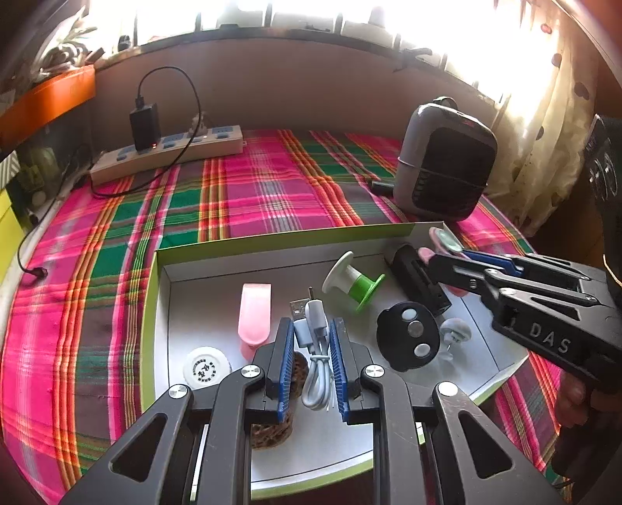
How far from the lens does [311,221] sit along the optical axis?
0.225 meters

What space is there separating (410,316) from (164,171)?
1.095 feet

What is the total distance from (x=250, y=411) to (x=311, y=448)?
2.67 inches

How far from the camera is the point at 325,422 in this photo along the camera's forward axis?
0.374 feet

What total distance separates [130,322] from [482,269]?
0.232m

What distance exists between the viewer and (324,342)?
0.114 meters

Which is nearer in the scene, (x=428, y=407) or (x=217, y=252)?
(x=428, y=407)

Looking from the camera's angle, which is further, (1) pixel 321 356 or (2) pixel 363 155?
(2) pixel 363 155

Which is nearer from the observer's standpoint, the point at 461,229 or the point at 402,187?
the point at 402,187

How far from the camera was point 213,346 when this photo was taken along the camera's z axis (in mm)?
135

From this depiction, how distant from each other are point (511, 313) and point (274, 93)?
492 mm

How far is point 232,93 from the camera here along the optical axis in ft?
1.169

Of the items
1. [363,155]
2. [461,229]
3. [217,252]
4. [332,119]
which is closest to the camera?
[217,252]

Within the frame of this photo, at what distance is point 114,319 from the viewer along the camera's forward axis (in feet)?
0.431

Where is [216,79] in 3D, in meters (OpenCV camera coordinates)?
(-0.178, -0.350, 0.327)

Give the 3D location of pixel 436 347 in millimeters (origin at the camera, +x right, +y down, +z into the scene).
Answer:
(79, 52, 129)

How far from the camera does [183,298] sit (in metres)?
0.153

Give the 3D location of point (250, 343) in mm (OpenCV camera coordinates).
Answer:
(-31, 41, 117)

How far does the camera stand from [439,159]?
0.665 ft

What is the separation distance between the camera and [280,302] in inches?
6.42

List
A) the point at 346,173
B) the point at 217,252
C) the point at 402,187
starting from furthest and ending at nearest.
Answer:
the point at 346,173 > the point at 402,187 > the point at 217,252

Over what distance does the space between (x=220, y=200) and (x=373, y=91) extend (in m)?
0.420

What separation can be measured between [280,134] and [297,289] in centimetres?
34.3
